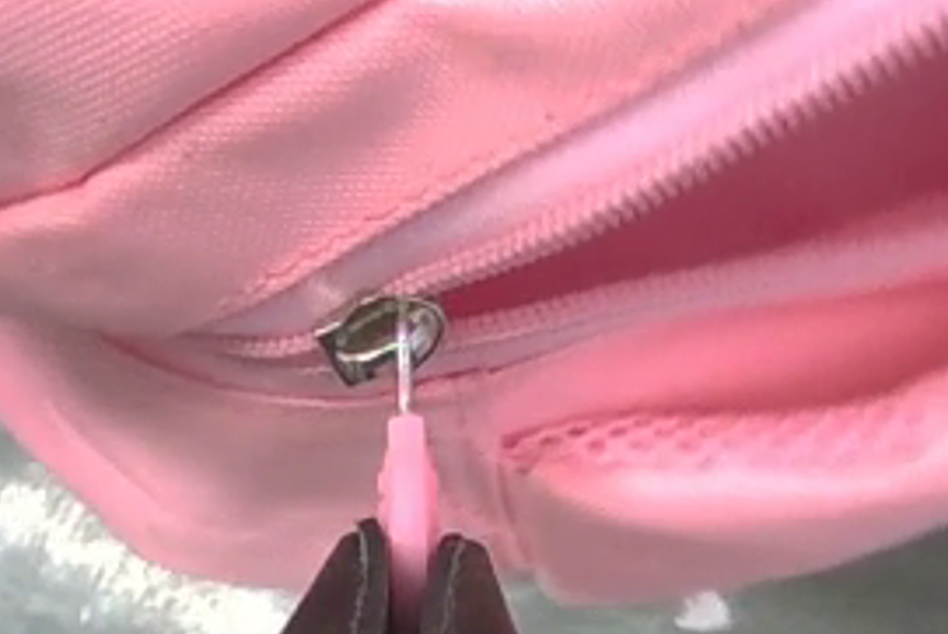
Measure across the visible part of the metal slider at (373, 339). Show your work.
Actual size: about 1.3 cm
Edge pixels: (326, 356), (445, 316)
Size in the image = sqrt((445 - 326)^2 + (356 - 316)^2) = 126 px
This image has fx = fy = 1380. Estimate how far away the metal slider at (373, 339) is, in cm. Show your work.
Depth = focal length * actual size / size in the image = 1380 * 1.3 / 126 = 14.2 cm
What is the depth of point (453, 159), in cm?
12.4
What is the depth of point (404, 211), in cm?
12.7
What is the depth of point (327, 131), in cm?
12.3
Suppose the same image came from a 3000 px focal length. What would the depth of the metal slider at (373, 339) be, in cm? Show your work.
Depth = focal length * actual size / size in the image = 3000 * 1.3 / 126 = 31.0 cm
